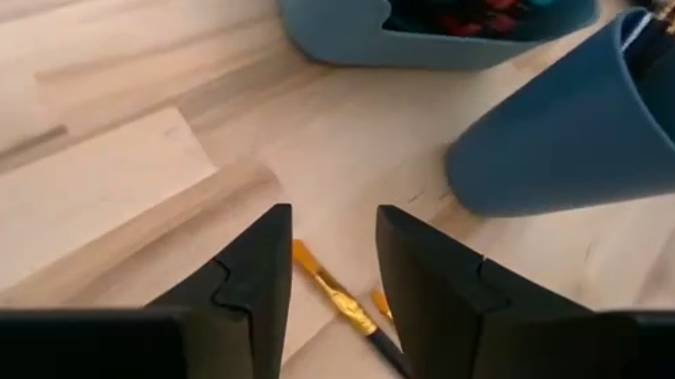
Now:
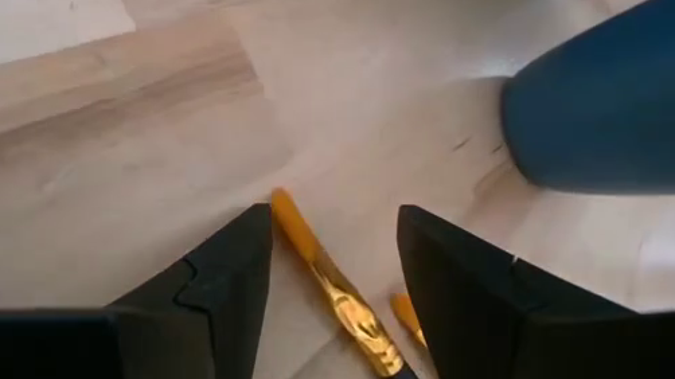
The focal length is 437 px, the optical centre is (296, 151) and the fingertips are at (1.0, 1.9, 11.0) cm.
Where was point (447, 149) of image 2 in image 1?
[406, 201]
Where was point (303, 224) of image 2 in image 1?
[311, 255]
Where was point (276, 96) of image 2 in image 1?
[291, 188]
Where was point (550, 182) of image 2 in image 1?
[488, 210]
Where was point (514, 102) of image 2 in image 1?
[456, 159]
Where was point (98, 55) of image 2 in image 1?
[202, 188]
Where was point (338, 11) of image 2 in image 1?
[325, 130]
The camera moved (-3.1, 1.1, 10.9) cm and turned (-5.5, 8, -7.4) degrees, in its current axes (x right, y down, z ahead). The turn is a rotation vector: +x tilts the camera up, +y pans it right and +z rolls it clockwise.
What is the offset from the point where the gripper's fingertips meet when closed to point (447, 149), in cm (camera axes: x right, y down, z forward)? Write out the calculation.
Match in image 1: (406, 201)
Lens distortion: small
With the camera's turn undone = (406, 201) rotated by (5.5, -8, 7.4) degrees = (338, 168)
Parallax in x = 338 - 447 = -109 px
Pixels from centre = 338 - 296 = 42 px
Depth = (focal length * move right - pixels from centre * move ahead) / parallax = (437 * (-3.1) - 42 * 10.9) / (-109) = (-1354.7 - 457.8) / (-109) = -1812.5 / (-109) = 16.6 cm
Right of the camera = (x - centre x) * depth / focal length = (447 - 296) * 16.6 / 437 = 5.7 cm
Down from the camera = (y - centre y) * depth / focal length = (149 - 151) * 16.6 / 437 = -0.1 cm
Offset = (right, down, depth) - fingertips = (5.7, -0.1, 16.6) - (1.0, 1.9, 11.0) = (4.7, -2.0, 5.6) cm
Is that point where the fingertips would close? no
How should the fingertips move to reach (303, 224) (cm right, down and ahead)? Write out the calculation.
Match in image 1: (311, 255)
Lens distortion: small
With the camera's turn undone = (311, 255) rotated by (5.5, -8, 7.4) degrees = (239, 209)
Parallax in x = 239 - 303 = -64 px
Pixels from centre = 239 - 296 = -57 px
Depth = (focal length * move right - pixels from centre * move ahead) / parallax = (437 * (-3.1) - (-57) * 10.9) / (-64) = (-1354.7 - (-621.3)) / (-64) = -733.4 / (-64) = 11.5 cm
Right of the camera = (x - centre x) * depth / focal length = (303 - 296) * 11.5 / 437 = 0.2 cm
Down from the camera = (y - centre y) * depth / focal length = (224 - 151) * 11.5 / 437 = 1.9 cm
Offset = (right, down, depth) - fingertips = (0.2, 1.9, 11.5) - (1.0, 1.9, 11.0) = (-0.8, 0.0, 0.5) cm
Is that point where the fingertips would close? yes
